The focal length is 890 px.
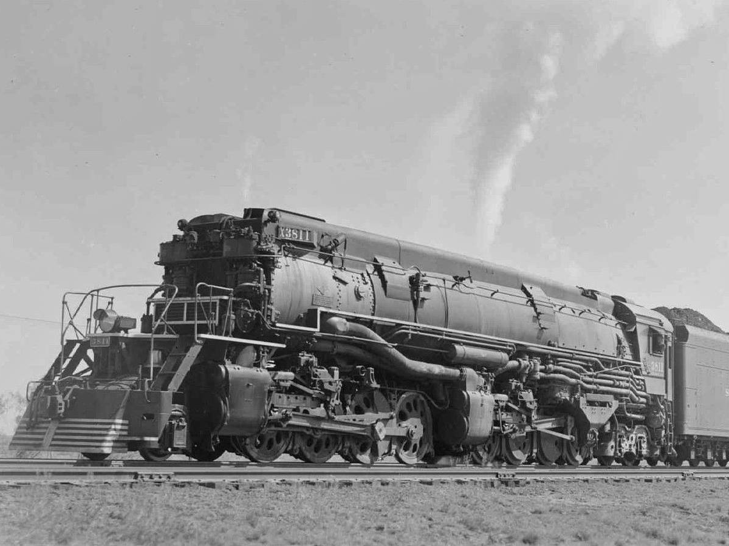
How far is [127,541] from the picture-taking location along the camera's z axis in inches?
343

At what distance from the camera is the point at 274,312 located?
623 inches

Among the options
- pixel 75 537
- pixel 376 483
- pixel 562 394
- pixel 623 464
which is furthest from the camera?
pixel 623 464

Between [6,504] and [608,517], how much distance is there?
8.21m

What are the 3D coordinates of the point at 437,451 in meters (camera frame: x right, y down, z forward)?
(1.63, 3.99, 19.92)

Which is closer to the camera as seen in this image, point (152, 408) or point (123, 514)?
point (123, 514)

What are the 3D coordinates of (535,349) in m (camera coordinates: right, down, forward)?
(4.11, 1.85, 21.31)

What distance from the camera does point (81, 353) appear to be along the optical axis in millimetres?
15803

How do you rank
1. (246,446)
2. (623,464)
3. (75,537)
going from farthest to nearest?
(623,464) → (246,446) → (75,537)

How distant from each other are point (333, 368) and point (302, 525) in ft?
23.2

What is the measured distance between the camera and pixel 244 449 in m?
16.0

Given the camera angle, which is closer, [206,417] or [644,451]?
[206,417]

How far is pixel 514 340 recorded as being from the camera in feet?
68.9

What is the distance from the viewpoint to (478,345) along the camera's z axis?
1994 centimetres

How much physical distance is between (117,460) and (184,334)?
2.49 m

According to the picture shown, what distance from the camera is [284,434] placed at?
16576mm

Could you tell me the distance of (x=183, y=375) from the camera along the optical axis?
14.4m

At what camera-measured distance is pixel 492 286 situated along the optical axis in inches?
842

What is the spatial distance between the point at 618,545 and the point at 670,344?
17.3m

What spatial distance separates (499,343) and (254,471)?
8405mm

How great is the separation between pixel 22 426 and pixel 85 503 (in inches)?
206

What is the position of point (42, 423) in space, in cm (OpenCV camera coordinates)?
(-503, 236, 1413)

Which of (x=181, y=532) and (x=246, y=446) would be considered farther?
(x=246, y=446)
